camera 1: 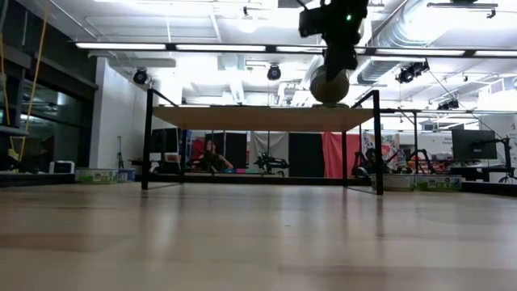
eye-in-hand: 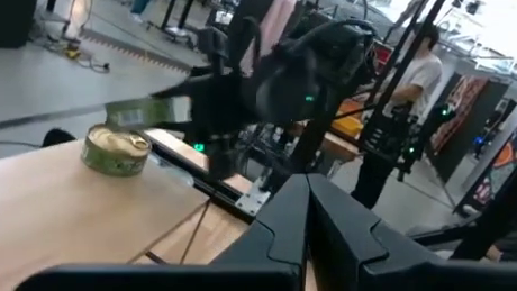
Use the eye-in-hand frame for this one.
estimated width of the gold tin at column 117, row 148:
0.078 meters
